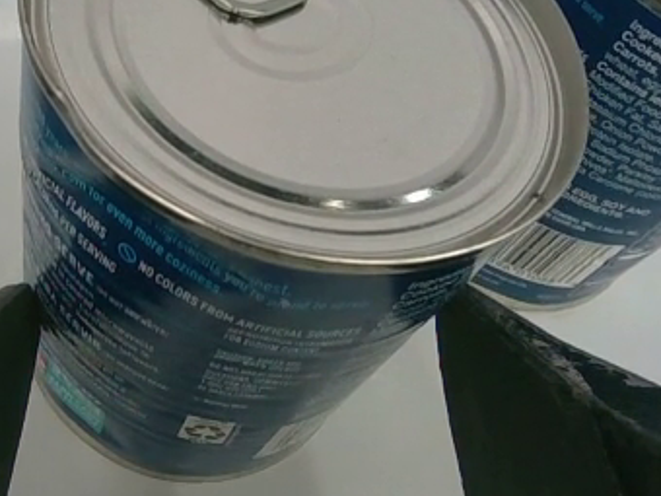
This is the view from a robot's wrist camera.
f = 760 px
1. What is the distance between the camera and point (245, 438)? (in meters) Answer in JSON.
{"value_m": 0.146}
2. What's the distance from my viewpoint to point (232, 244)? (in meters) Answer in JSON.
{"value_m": 0.088}
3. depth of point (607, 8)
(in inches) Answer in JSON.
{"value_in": 5.7}
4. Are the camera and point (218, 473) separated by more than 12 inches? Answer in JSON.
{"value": false}
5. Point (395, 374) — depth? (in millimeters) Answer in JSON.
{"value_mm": 210}
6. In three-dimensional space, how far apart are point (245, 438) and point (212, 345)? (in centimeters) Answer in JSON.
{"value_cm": 4.4}
